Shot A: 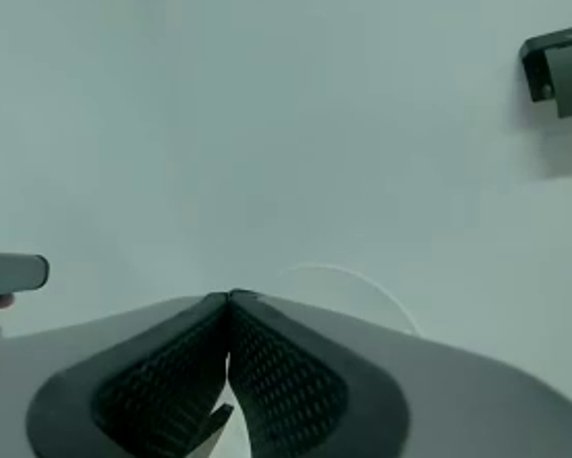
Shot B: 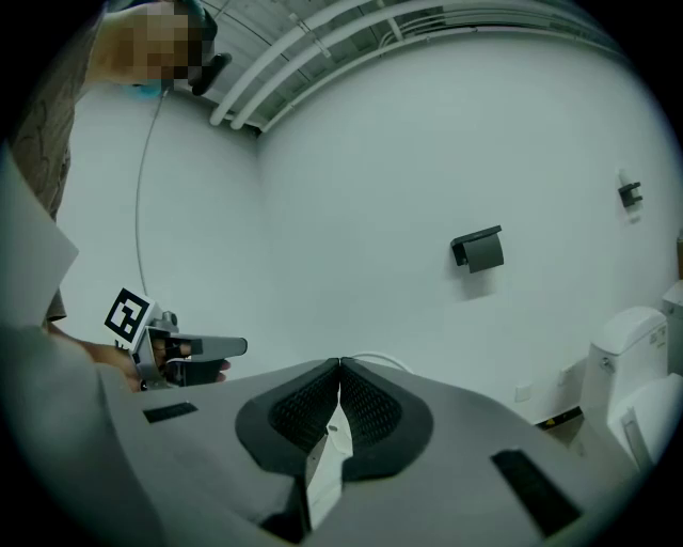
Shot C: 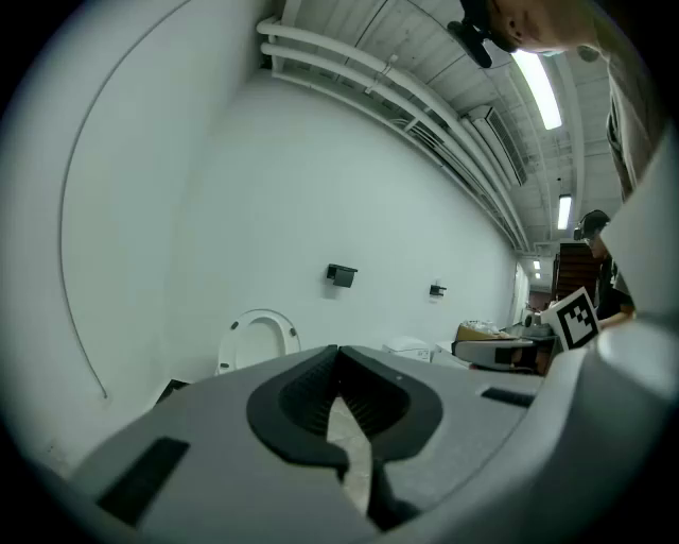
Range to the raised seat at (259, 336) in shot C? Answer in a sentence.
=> The raised seat at (259, 336) in shot C is at a depth of 0.683 m.
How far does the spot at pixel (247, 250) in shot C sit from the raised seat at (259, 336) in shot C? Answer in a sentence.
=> The direct distance between the raised seat at (259, 336) in shot C and the spot at pixel (247, 250) in shot C works out to 0.537 m.
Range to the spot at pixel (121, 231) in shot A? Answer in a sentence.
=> The distance between the camera and the spot at pixel (121, 231) in shot A comes out to 0.986 m.
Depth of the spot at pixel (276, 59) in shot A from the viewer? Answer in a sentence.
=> The depth at the spot at pixel (276, 59) in shot A is 0.709 m.
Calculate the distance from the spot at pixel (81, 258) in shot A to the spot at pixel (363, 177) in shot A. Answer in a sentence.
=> The straight-line distance between the spot at pixel (81, 258) in shot A and the spot at pixel (363, 177) in shot A is 0.858 m.
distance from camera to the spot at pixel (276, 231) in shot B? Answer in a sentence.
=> The spot at pixel (276, 231) in shot B has a depth from the camera of 1.101 m.
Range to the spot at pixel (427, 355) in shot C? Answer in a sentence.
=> From where the picture was taken, the spot at pixel (427, 355) in shot C is about 1.092 m away.
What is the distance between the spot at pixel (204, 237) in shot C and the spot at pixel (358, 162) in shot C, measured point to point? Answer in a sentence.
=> The spot at pixel (358, 162) in shot C lies at a distance from the spot at pixel (204, 237) in shot C of about 1.273 m.
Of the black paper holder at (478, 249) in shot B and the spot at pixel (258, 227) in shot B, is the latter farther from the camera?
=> Yep
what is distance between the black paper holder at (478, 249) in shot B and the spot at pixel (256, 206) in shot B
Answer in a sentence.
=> From the black paper holder at (478, 249) in shot B to the spot at pixel (256, 206) in shot B it is 1.411 m.
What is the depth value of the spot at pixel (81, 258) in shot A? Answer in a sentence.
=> The range from the camera to the spot at pixel (81, 258) in shot A is 0.888 m.
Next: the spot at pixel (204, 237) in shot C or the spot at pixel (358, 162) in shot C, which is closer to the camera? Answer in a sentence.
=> Between the spot at pixel (204, 237) in shot C and the spot at pixel (358, 162) in shot C, the one that comes first in depth is the spot at pixel (204, 237) in shot C.
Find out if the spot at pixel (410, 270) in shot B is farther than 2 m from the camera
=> Nope
